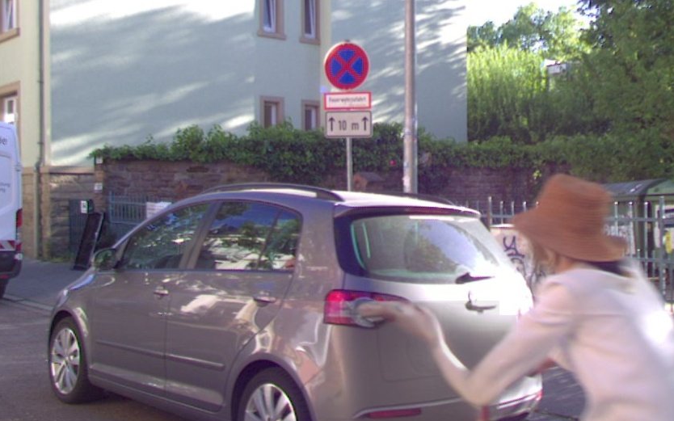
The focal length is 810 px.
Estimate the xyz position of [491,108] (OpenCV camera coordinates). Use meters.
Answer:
(5.68, -3.62, 29.01)

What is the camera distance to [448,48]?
26.2 meters

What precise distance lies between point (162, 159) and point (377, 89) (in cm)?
910

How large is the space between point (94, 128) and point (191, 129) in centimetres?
248

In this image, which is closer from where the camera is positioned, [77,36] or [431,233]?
[431,233]

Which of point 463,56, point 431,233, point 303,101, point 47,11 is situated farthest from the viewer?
point 463,56

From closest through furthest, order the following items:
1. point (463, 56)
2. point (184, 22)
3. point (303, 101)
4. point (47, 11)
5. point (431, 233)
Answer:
point (431, 233), point (47, 11), point (184, 22), point (303, 101), point (463, 56)

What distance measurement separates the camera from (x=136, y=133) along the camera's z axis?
65.3 ft

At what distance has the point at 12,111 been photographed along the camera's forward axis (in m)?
21.0

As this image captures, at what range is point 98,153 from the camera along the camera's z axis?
645 inches

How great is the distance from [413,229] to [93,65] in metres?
16.4

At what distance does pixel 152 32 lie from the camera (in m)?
20.1

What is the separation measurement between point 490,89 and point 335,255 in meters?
25.6

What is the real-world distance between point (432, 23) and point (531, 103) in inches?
201

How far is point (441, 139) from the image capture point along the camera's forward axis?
2129 cm

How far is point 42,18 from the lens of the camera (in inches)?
740

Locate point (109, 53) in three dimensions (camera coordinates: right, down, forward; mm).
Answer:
(-5289, -3591, 19424)

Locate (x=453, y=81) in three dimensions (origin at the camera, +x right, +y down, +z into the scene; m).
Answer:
(3.89, -4.16, 26.33)

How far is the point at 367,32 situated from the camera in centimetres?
2390

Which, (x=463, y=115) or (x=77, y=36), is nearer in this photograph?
(x=77, y=36)

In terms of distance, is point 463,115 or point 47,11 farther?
point 463,115

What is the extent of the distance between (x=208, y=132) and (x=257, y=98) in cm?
465

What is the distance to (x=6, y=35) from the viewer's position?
20.3 m
